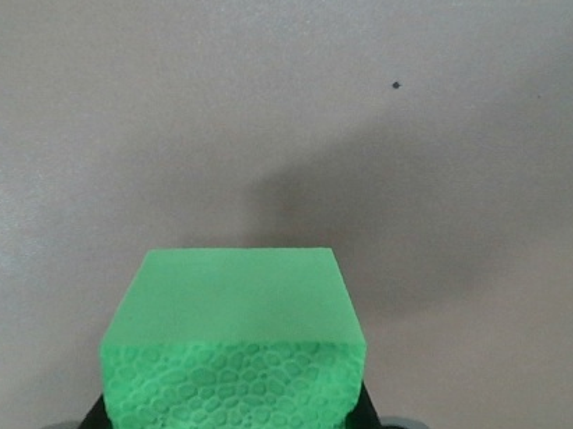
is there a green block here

Yes.

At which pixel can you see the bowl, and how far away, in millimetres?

Bowl not found.

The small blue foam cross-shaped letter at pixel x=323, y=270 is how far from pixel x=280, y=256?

Not found.

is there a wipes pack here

No.

